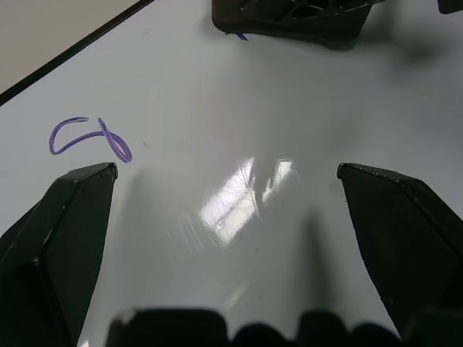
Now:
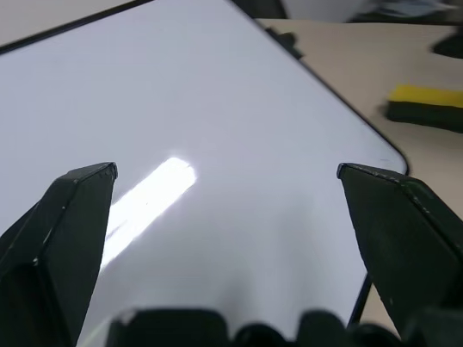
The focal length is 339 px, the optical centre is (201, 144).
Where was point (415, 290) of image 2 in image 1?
on the gripper
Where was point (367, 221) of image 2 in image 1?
on the gripper
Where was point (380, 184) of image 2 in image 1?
on the gripper
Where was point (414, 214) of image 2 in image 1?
on the gripper
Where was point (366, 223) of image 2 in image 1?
on the gripper
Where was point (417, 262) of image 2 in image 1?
on the gripper
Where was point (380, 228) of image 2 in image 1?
on the gripper
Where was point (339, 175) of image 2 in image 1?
on the gripper
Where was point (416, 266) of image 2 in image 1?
on the gripper
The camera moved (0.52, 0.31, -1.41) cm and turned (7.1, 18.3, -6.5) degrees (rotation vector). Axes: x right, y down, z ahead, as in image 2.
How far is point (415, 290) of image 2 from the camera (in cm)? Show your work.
Match in image 1: it moves with the camera, so can't triangulate
Estimated depth ≈ 7.0 cm
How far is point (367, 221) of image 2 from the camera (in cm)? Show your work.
Match in image 1: it moves with the camera, so can't triangulate
Estimated depth ≈ 9.0 cm
